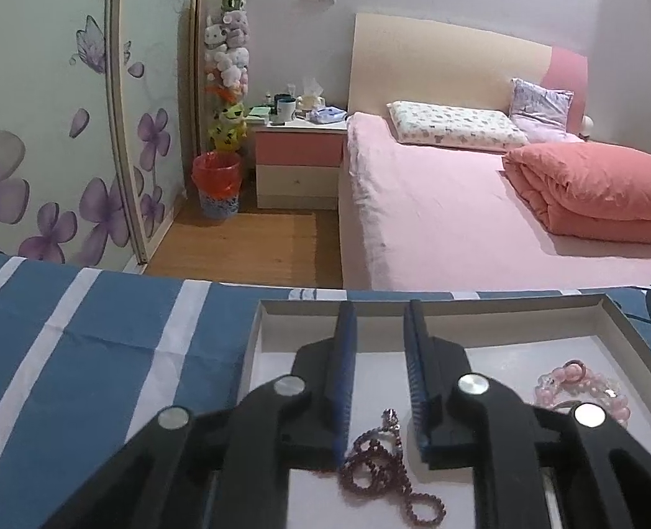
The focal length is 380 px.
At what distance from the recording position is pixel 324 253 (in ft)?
5.613

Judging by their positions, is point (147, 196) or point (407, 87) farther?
point (407, 87)

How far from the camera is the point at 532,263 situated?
938 millimetres

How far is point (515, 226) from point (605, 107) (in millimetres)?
1765

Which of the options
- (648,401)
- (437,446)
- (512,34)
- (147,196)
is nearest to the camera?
(437,446)

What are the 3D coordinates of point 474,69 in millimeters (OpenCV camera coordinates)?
(801, -1065, 1787)

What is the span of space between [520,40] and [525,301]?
209.8cm

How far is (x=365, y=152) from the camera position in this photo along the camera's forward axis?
4.978ft

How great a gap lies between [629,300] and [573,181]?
785 millimetres

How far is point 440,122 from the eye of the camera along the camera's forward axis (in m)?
1.631

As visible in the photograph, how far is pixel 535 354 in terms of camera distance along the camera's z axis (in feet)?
0.947

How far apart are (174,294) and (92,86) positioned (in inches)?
44.15

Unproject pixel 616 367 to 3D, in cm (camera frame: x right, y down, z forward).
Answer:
(25.7, 10.4, 26.4)

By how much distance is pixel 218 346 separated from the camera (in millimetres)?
297

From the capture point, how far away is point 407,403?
25.7 centimetres

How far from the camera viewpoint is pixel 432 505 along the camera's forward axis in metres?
0.191

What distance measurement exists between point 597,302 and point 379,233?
0.761 meters

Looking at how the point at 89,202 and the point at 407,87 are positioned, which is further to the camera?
the point at 407,87

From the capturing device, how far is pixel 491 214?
114.9 cm

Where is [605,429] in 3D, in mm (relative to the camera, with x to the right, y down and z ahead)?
(55, 37, 58)

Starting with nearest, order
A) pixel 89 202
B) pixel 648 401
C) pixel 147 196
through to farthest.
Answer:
pixel 648 401, pixel 89 202, pixel 147 196

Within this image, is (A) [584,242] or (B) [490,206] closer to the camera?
(A) [584,242]

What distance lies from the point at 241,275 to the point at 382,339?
1.325 metres
